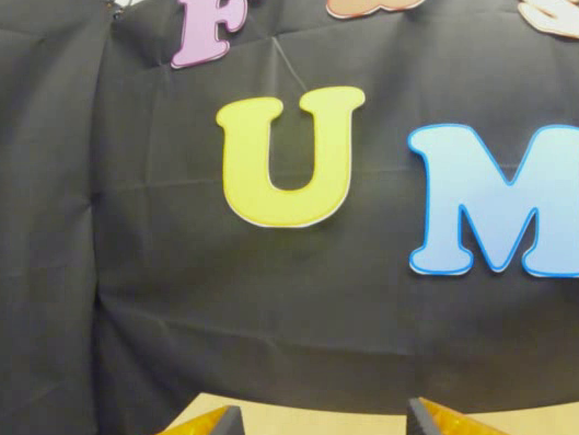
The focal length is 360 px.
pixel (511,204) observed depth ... 0.58 m.
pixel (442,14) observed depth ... 0.64 m.
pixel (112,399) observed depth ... 0.97 m.
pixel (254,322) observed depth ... 0.77 m.
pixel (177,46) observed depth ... 0.91 m.
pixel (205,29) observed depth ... 0.89 m.
